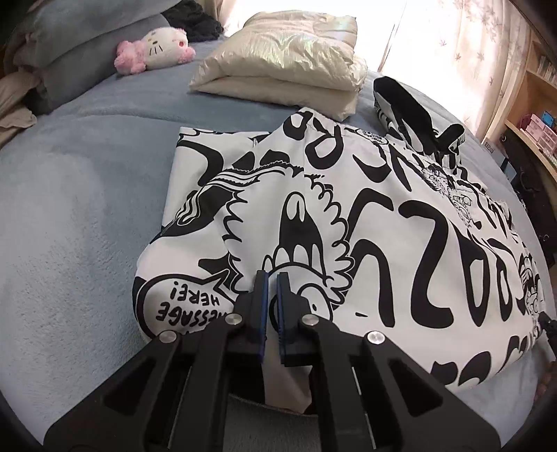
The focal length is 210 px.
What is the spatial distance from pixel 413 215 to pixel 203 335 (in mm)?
204

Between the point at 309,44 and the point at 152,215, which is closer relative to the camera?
the point at 152,215

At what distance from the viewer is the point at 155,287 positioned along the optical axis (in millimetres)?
95

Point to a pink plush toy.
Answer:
(156, 50)

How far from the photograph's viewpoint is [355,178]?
20.0 centimetres

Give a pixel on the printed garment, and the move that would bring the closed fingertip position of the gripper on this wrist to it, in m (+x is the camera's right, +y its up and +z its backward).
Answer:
[383,216], offset (0.099, 0.041, -0.047)

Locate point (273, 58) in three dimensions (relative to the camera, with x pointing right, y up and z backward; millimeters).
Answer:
(-1, 275, -285)

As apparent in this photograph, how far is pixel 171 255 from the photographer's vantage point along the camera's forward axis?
11.2 centimetres

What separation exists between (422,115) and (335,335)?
428 mm

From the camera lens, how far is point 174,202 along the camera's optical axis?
0.537ft

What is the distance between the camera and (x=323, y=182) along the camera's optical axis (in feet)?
0.606

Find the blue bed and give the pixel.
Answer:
(86, 209)

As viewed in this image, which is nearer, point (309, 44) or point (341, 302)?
point (341, 302)

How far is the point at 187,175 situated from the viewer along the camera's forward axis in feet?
0.585

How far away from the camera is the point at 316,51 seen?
27.9 cm

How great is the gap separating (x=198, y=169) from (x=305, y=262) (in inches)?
4.81

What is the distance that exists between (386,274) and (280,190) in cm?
10.5

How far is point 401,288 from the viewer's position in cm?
13.8

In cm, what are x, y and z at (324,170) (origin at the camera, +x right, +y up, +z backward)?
(4.8, 4.9, -19.6)

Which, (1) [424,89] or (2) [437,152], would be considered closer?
(2) [437,152]
